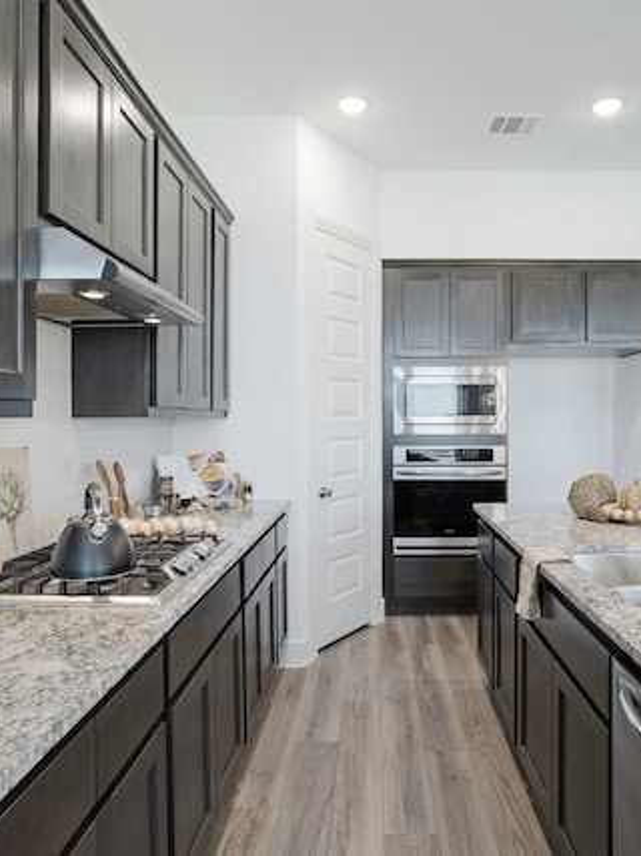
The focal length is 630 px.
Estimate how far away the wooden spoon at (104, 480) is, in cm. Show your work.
Opposite edges: (96, 459), (111, 496)
True size parallel to the image plane ≈ 17.1 cm
Size in the image = √((111 - 96)² + (496 - 459)²) = 40 px
Distance from the camera = focal length · true size / size in the image = 630 · 17.1 / 40 = 269.3 cm
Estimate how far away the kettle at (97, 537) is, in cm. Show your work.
Opposite edges: (91, 482), (91, 581)
True size parallel to the image plane ≈ 27.6 cm
Size in the image = 581 - 482 = 99 px
Distance from the camera = focal length · true size / size in the image = 630 · 27.6 / 99 = 175.6 cm
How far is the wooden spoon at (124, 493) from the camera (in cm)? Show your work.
Opposite edges: (113, 461), (130, 518)
True size parallel to the image plane ≈ 25.6 cm
Size in the image = √((130 - 113)² + (518 - 461)²) = 59 px
Distance from the camera = focal length · true size / size in the image = 630 · 25.6 / 59 = 273.4 cm
